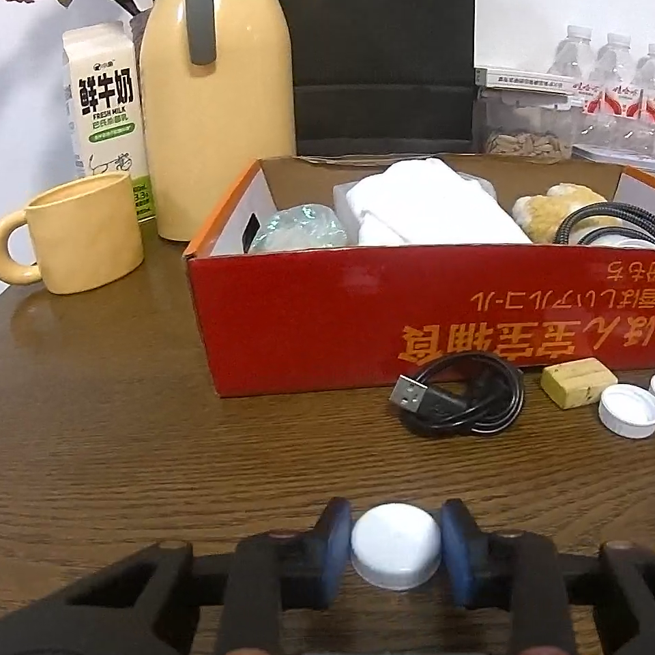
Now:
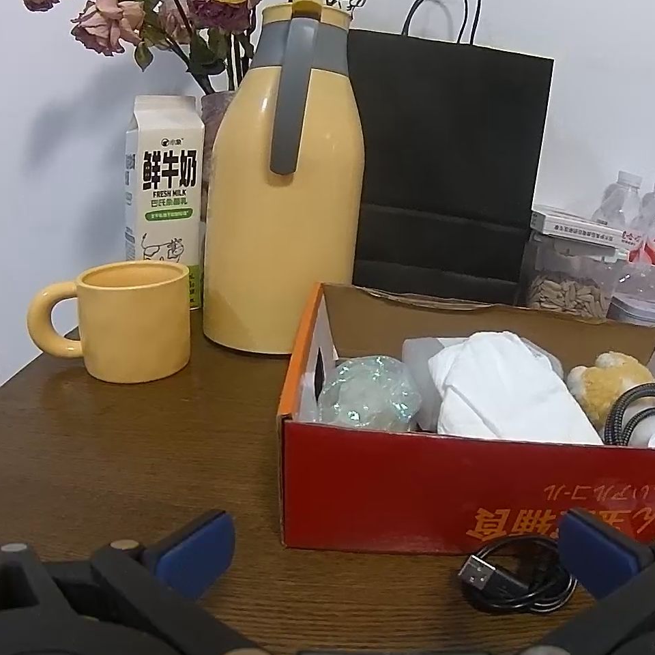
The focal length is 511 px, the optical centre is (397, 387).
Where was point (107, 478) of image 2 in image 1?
[61, 372]
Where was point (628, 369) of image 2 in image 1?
[579, 196]
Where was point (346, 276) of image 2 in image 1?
[286, 152]
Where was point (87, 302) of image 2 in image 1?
[35, 222]
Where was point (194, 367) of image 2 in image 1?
[148, 264]
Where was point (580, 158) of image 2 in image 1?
[526, 18]
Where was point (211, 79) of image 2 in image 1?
[136, 1]
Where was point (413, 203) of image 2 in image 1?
[353, 78]
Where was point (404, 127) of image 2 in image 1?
[333, 7]
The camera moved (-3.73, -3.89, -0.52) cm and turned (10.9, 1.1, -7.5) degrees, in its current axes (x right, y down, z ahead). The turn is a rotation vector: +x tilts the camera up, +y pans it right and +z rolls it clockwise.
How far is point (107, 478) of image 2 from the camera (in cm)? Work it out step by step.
Same point in image 1: (61, 372)
Lens distortion: too large to triangulate
Estimated depth ≈ 25.4 cm
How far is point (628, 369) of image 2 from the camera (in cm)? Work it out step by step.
Same point in image 1: (579, 196)
Lens distortion: too large to triangulate
Estimated depth ≈ 35.1 cm
